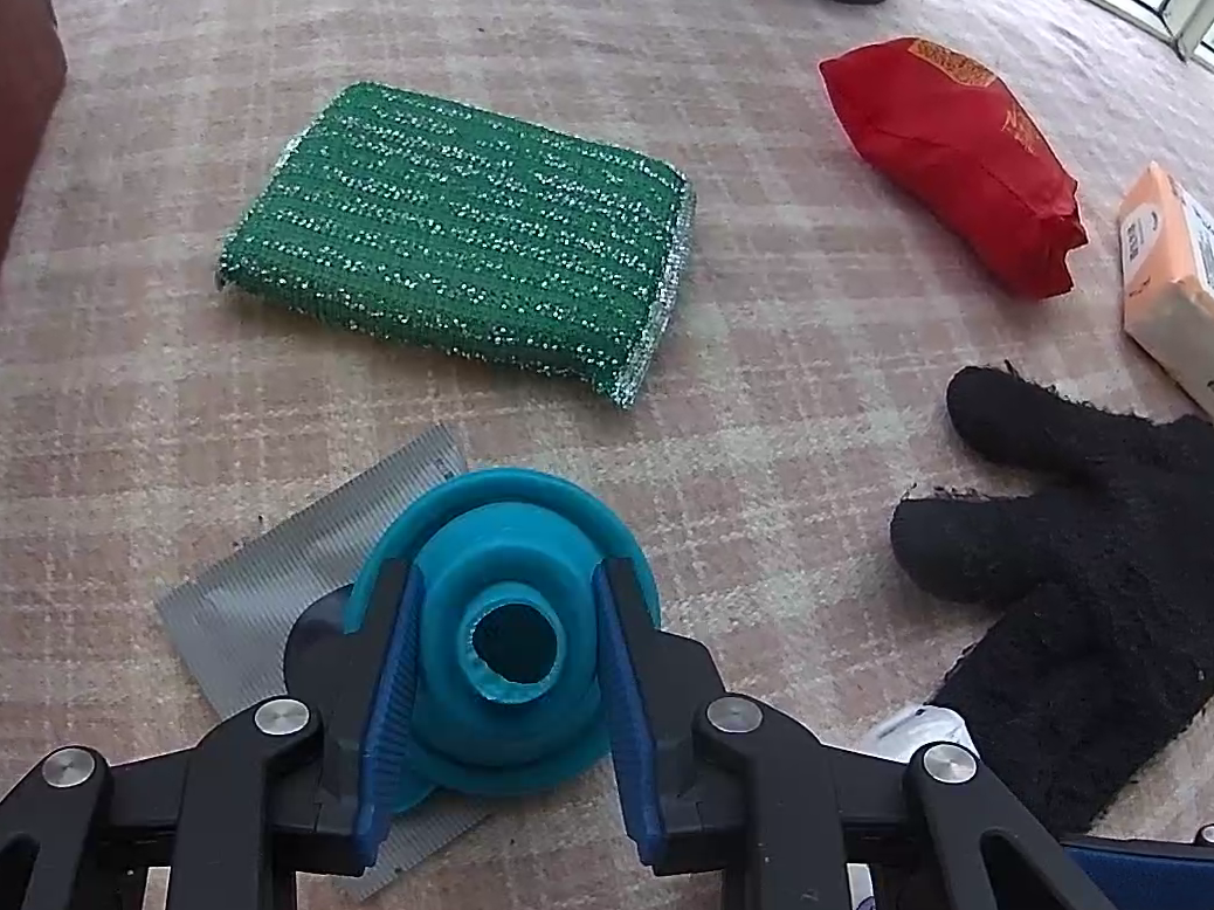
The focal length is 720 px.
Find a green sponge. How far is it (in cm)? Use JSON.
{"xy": [462, 235], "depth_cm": 17.7}
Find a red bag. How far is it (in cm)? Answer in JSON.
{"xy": [952, 152], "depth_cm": 20.8}
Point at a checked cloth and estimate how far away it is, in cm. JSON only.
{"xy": [522, 84], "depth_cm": 24.0}
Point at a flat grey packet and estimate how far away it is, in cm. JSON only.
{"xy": [278, 588], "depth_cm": 14.3}
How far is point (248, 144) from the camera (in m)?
0.210
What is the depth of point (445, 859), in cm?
12.1
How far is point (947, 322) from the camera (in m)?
0.210
